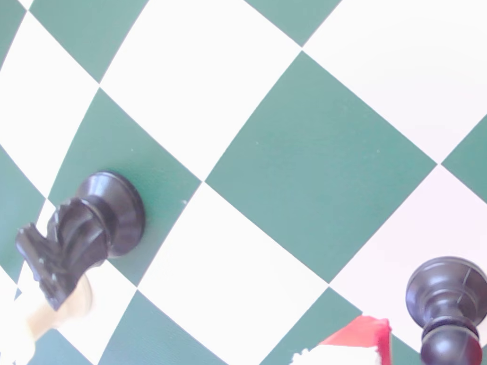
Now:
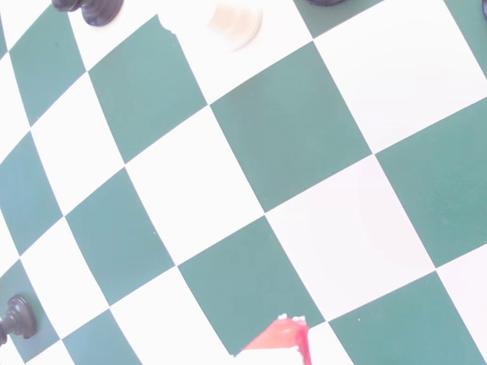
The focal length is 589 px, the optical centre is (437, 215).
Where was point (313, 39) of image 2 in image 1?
[136, 286]
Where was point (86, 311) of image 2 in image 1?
out of view
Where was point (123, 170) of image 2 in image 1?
out of view
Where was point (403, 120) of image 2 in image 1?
[256, 339]
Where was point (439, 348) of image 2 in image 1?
out of view
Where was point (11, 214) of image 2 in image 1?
out of view
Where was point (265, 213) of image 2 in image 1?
out of view
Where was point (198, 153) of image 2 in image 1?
out of view
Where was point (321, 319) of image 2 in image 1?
out of view
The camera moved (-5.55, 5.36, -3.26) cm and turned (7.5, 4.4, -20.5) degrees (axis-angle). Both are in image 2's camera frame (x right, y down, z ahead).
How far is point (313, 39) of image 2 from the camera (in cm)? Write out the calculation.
Match in image 1: (136, 286)
Lens distortion: too large to triangulate
Depth by eye: about 15.3 cm
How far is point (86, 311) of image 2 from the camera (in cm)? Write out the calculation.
Match in image 1: out of view, so can't triangulate
Depth by eye: about 17.1 cm
